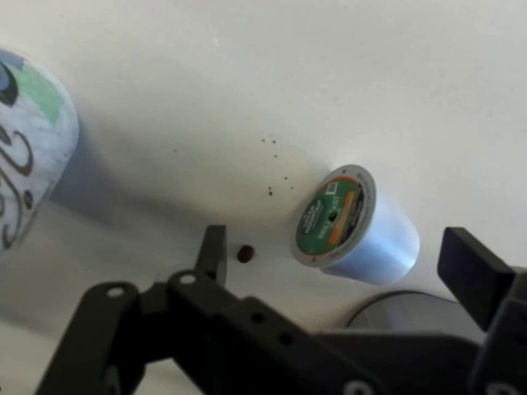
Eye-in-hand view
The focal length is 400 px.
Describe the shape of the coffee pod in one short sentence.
It is a short cup that tapers from a round, rimmed lid to a narrower base.
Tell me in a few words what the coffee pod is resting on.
a white surface
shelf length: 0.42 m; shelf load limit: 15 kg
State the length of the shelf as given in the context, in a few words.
0.42 m
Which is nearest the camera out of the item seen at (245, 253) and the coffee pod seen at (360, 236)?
coffee pod
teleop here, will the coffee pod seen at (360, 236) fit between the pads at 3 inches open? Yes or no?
Yes
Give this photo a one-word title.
Coffee
